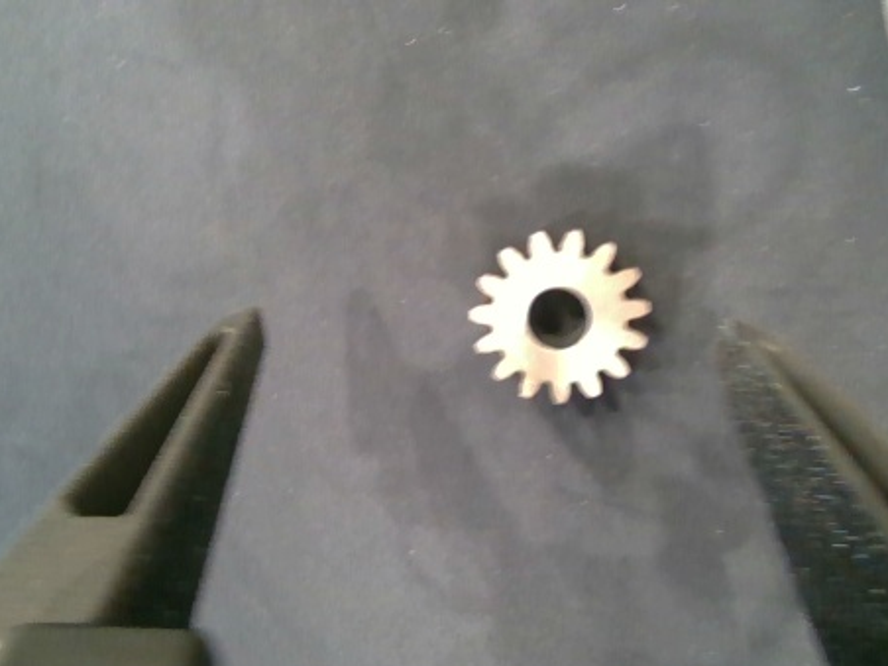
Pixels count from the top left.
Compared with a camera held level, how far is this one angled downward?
About 75 deg.
